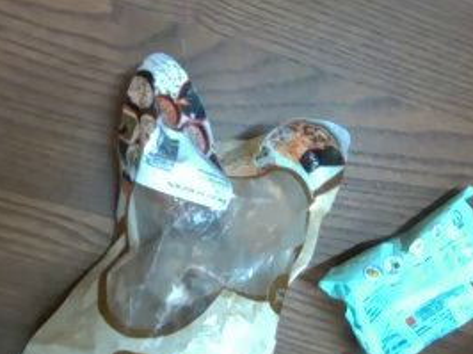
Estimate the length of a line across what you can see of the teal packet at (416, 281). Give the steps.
Actual span ≈ 7.0 cm
Opposite edges: (390, 238), (448, 334)
Span in the image = √((448 - 390)² + (334 - 238)²) = 112 px
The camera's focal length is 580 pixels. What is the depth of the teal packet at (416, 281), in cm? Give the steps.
Depth = focal length × actual span / span in the image = 580 × 7.0 / 112 = 36.2 cm
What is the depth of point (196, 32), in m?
0.34
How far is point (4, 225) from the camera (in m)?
0.33
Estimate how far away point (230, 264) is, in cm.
32.2
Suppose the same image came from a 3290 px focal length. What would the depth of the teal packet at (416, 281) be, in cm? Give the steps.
Depth = focal length × actual span / span in the image = 3290 × 7.0 / 112 = 205.6 cm
